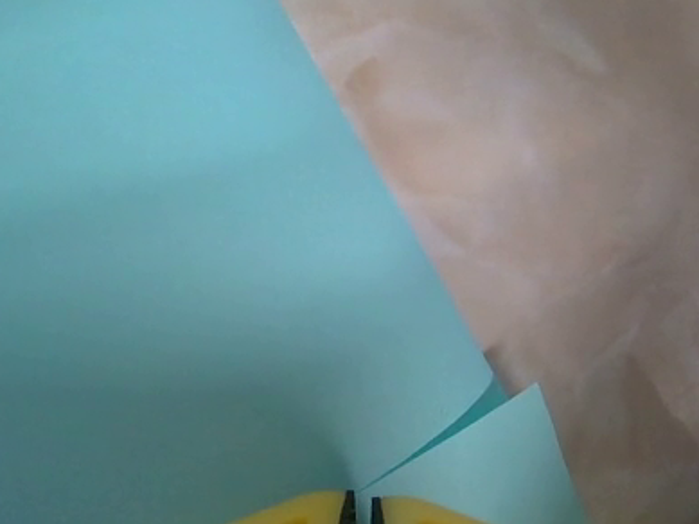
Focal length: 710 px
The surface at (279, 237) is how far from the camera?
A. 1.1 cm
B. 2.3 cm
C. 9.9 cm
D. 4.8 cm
C. 9.9 cm
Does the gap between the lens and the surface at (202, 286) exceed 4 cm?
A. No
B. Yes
B. Yes
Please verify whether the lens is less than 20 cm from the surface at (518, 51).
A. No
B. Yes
B. Yes
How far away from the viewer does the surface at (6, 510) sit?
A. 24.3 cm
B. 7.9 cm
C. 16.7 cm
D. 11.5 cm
B. 7.9 cm
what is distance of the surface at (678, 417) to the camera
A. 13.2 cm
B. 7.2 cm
A. 13.2 cm
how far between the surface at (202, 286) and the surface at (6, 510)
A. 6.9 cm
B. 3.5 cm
B. 3.5 cm
